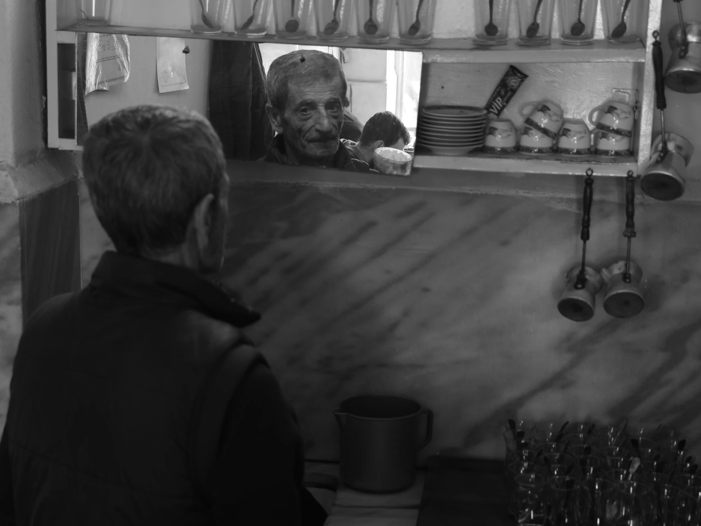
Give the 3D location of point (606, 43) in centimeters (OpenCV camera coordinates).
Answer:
(53, -45, 179)

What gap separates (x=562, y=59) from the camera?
1.73 meters

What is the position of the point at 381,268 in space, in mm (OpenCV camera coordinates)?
(74, 14, 2107)

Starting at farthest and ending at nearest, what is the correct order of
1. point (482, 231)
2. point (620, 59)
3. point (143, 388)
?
point (482, 231)
point (620, 59)
point (143, 388)

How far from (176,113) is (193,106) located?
3.17 feet

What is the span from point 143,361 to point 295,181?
1154 millimetres

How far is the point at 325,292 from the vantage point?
2.14 m

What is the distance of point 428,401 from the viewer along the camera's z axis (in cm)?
215

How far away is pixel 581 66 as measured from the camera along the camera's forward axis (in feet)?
6.36

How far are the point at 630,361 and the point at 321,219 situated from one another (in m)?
0.81

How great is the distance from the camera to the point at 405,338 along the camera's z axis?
83.8 inches

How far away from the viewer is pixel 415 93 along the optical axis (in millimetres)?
1843

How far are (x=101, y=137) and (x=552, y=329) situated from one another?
1331mm

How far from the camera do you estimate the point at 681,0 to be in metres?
1.84

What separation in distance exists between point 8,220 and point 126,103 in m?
0.42

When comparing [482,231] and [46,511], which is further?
[482,231]

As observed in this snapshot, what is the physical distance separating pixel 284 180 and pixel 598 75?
761mm

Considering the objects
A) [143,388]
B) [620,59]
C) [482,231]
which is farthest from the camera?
[482,231]

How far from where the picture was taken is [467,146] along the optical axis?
73.9 inches

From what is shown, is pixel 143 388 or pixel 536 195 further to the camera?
pixel 536 195

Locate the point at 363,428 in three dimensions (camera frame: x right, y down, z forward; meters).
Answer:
(0.03, 0.38, 1.98)

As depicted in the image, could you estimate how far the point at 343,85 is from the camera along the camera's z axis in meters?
1.86

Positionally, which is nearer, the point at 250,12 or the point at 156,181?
the point at 156,181
